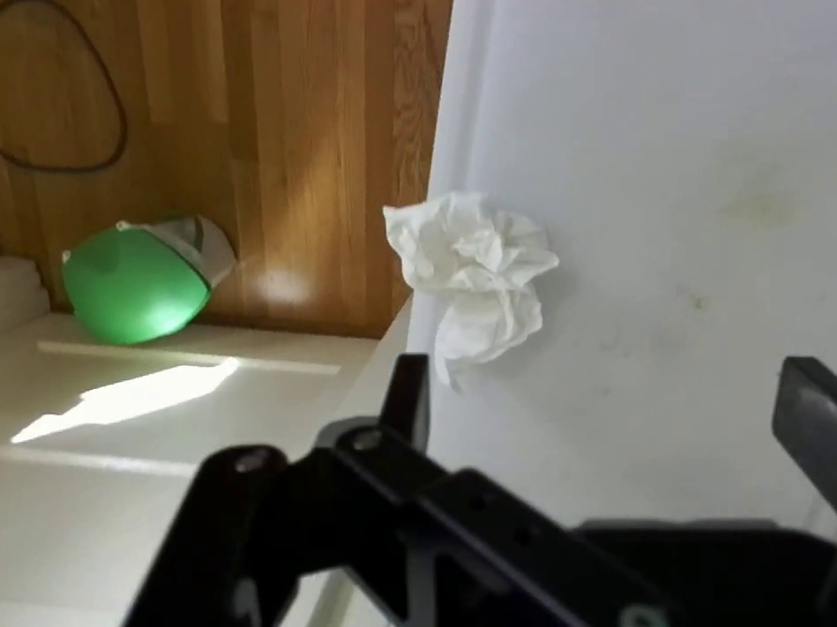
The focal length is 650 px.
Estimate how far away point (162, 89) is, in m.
1.375
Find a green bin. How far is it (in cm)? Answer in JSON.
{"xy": [135, 288], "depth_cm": 125.0}
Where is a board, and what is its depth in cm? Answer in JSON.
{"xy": [659, 257], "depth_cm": 35.7}
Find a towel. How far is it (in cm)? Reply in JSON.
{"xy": [478, 265], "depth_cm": 36.9}
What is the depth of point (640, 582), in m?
0.075
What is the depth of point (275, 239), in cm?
146.7
